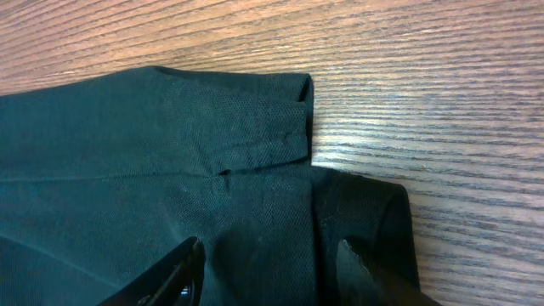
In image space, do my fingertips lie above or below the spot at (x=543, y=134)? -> In the image, the fingertips are below the spot at (x=543, y=134).
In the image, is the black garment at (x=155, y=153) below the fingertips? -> No.
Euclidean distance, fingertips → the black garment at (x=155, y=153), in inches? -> The gap is 3.3 inches.
